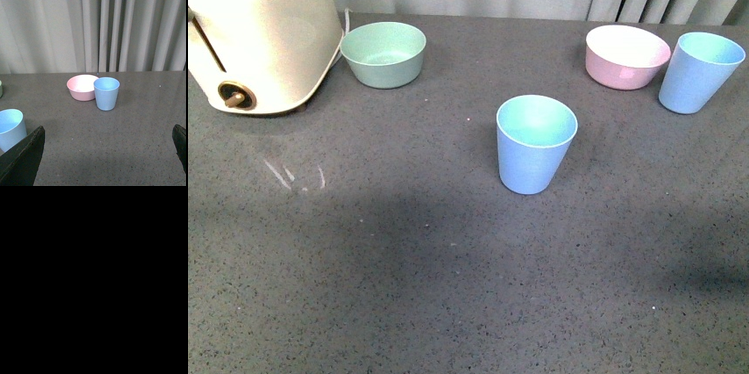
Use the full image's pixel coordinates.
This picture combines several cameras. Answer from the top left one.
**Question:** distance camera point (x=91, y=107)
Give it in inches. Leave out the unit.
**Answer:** 19.4

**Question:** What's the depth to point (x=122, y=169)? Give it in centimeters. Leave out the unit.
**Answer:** 31.3

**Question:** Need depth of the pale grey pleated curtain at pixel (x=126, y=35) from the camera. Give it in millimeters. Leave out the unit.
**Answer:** 605

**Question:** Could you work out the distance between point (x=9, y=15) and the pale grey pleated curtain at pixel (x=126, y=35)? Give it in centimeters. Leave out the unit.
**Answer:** 45.5

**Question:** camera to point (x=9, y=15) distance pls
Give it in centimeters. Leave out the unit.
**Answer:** 59.0

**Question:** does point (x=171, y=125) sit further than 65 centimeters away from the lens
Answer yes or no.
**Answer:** No

